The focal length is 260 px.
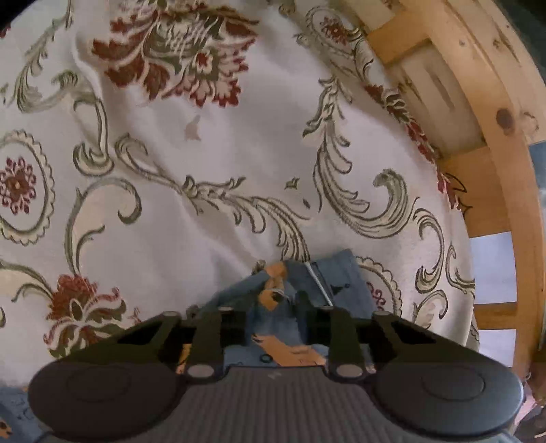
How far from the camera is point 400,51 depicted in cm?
22.5

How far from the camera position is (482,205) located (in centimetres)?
24.8

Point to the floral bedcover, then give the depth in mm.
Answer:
[204,153], 174 mm

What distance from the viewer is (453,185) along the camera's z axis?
0.269 meters

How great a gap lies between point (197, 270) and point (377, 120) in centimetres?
17.3

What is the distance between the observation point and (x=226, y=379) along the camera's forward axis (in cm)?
5.5

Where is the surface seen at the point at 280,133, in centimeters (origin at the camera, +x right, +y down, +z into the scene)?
(0.4, -7.6, 17.6)

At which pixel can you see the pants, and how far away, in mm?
[320, 283], 184 mm

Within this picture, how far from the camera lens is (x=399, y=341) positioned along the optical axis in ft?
0.222

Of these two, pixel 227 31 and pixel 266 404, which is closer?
pixel 266 404

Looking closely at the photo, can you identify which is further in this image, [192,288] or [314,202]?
[314,202]

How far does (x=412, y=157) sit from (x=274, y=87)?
12.3cm

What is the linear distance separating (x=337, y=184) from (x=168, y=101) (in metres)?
0.143

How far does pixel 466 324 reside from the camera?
197mm

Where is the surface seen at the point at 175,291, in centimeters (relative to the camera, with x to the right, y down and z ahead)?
(-6.4, 3.6, 15.2)

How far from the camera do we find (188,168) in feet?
0.555

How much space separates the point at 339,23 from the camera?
0.225 meters

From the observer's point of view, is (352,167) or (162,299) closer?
(162,299)

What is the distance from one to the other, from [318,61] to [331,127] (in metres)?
0.059
